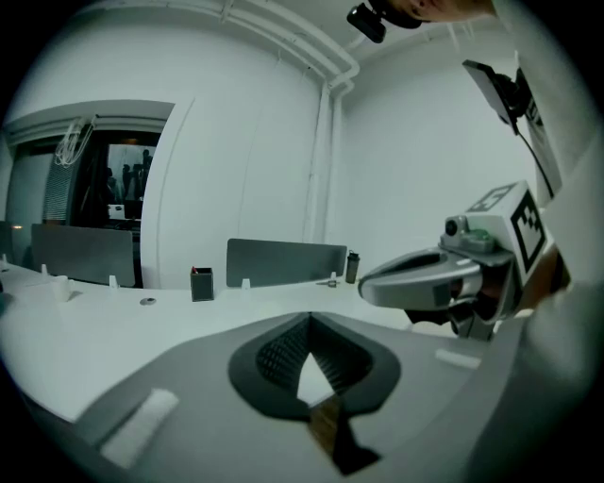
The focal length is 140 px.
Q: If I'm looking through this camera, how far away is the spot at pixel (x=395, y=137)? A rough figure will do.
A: Roughly 89 cm from the viewpoint.
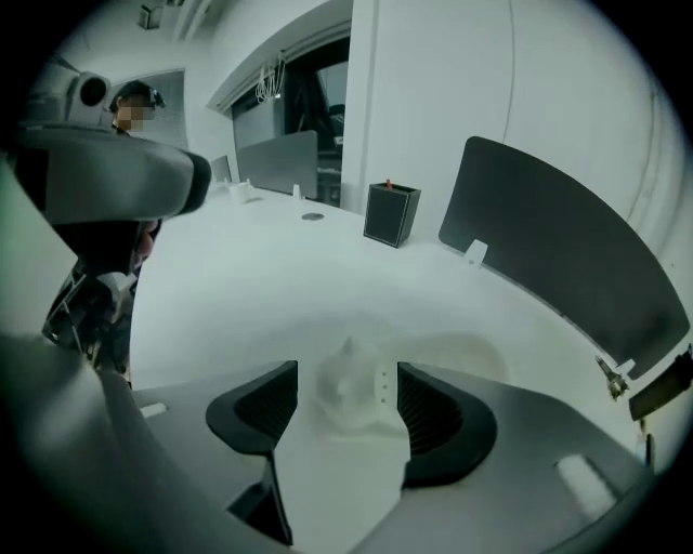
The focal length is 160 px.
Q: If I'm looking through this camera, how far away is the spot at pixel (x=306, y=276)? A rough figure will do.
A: Roughly 26 cm from the viewpoint.
